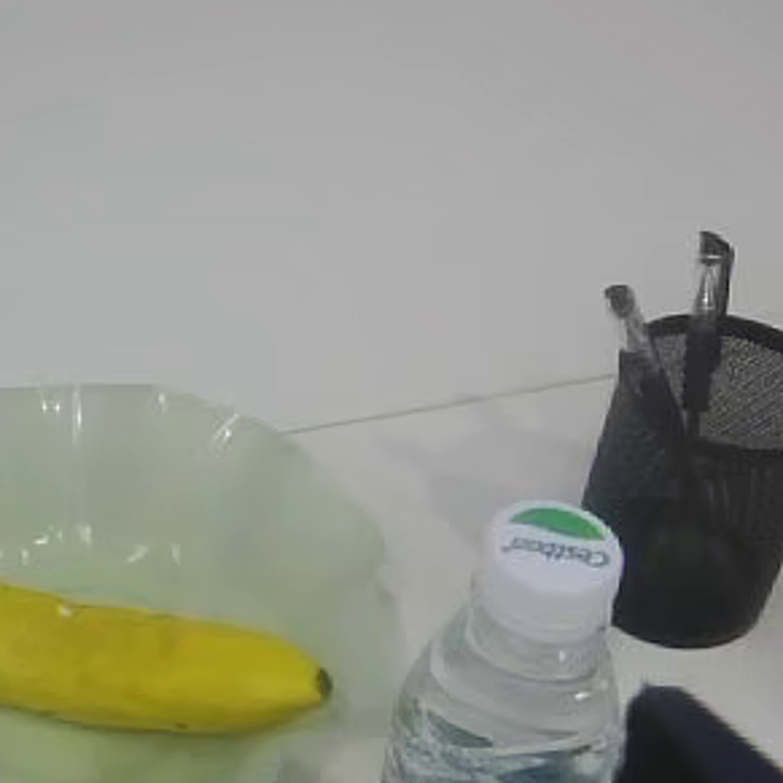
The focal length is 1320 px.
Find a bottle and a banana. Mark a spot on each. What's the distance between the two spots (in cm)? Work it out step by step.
Bottle: pixel (501, 776), depth ≈ 32.4 cm
Banana: pixel (36, 636), depth ≈ 45.9 cm
Offset across the image ≈ 13.9 cm
Depth offset = 45.9 - 32.4 = 13.5 cm
Distance = sqrt(offset across the image^2 + depth offset^2) = sqrt(13.9^2 + 13.5^2) = 19.4 cm
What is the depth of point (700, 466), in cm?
46.8
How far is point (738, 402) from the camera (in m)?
0.507
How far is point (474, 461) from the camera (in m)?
0.603
